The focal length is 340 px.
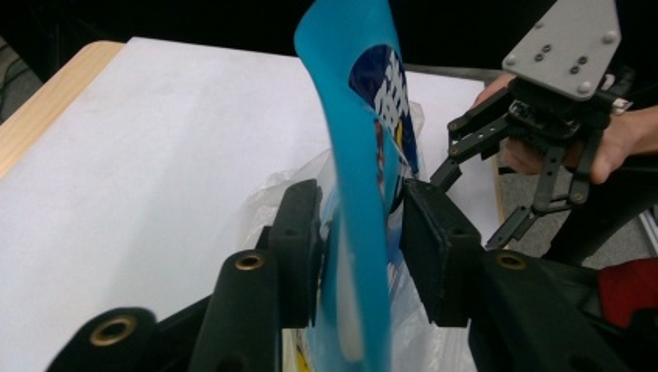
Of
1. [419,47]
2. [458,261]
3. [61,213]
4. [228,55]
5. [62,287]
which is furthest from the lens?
[419,47]

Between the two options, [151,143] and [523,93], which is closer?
[523,93]

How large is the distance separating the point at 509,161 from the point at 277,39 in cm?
111.0

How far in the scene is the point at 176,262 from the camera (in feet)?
0.980

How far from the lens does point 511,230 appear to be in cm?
24.7

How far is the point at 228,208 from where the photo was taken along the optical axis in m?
0.333

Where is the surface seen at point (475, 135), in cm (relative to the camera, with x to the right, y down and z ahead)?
(12.2, -4.2, 28.1)

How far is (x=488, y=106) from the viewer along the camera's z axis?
291 mm

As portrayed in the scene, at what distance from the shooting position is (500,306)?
0.060 metres

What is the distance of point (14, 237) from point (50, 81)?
25.4cm

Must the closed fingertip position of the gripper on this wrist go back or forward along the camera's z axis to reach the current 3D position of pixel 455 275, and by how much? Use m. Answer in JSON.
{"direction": "back", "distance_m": 0.040}

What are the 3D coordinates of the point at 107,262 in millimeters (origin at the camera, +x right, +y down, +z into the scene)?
(-196, 68, 295)

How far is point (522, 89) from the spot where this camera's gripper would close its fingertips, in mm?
209

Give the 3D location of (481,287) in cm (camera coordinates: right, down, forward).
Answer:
(3.1, 2.1, 6.8)

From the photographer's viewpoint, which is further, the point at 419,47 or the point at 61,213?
the point at 419,47

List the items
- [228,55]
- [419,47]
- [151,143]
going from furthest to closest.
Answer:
[419,47] → [228,55] → [151,143]

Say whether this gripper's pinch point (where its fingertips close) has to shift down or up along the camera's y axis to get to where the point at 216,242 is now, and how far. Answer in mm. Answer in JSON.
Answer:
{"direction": "down", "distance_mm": 45}

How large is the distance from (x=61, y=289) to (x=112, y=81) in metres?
0.271

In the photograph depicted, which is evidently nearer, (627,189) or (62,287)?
(62,287)

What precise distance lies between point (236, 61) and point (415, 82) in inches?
9.67

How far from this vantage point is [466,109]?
430 mm

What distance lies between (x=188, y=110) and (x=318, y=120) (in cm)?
15.8

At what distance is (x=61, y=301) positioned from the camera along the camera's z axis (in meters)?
0.276

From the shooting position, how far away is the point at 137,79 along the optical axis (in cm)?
43.1

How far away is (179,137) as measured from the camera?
0.380 meters

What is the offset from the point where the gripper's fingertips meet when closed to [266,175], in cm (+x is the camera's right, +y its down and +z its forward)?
(-7.7, -1.8, 24.3)

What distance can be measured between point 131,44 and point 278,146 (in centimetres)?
28.9
